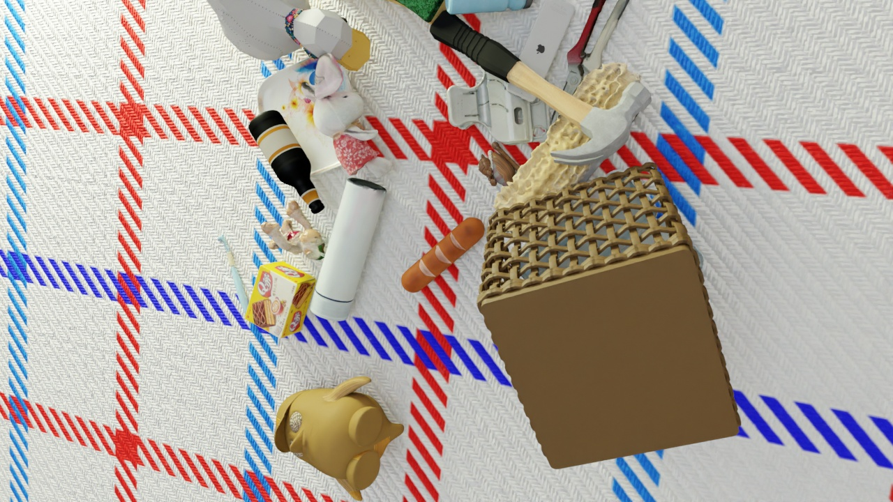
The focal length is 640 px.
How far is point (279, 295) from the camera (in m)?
1.07
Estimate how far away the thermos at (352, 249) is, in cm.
103.8
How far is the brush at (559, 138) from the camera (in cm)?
86.5
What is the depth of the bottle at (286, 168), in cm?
104.5
